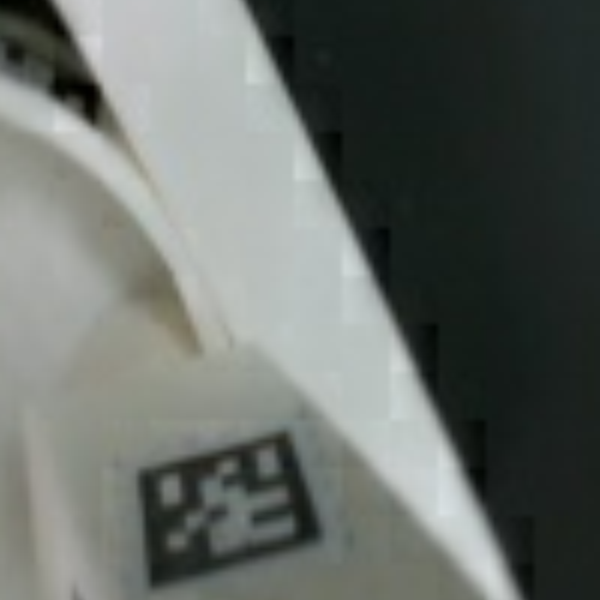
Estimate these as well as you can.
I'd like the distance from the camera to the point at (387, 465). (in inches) 6.2
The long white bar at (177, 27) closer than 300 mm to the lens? Yes
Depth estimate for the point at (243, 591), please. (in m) 0.103
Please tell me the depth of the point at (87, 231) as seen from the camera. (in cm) 16.3
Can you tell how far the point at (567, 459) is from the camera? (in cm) 19.8
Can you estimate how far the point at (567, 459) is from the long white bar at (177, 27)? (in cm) 10.3
